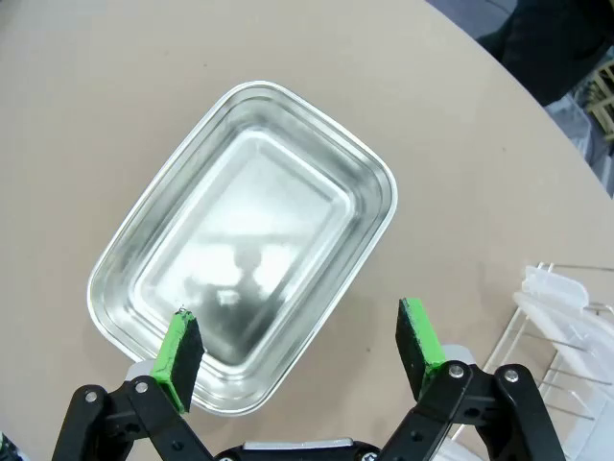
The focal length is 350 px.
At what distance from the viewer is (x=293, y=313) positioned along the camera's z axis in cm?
24.3

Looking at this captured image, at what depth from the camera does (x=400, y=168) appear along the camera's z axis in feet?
0.896

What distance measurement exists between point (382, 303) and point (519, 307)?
139 mm

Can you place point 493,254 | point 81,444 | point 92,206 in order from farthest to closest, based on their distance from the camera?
1. point 493,254
2. point 92,206
3. point 81,444

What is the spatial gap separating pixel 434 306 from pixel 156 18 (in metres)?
0.360

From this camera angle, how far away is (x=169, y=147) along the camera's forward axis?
249 millimetres

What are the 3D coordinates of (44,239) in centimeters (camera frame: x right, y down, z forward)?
(-21.6, 0.2, 22.4)

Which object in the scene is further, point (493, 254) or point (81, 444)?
point (493, 254)

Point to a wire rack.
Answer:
(555, 345)

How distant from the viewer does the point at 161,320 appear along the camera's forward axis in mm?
229

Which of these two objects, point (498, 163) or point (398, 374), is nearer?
point (398, 374)

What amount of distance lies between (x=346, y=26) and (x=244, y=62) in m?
0.106

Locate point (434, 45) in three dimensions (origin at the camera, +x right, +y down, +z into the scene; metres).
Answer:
(0.124, -0.193, 0.301)

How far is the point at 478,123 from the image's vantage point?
29.5 centimetres

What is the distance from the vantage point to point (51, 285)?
8.67 inches

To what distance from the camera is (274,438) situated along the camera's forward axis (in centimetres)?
23.0

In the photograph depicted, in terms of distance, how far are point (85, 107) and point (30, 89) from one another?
0.279ft

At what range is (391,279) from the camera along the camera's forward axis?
0.852 feet
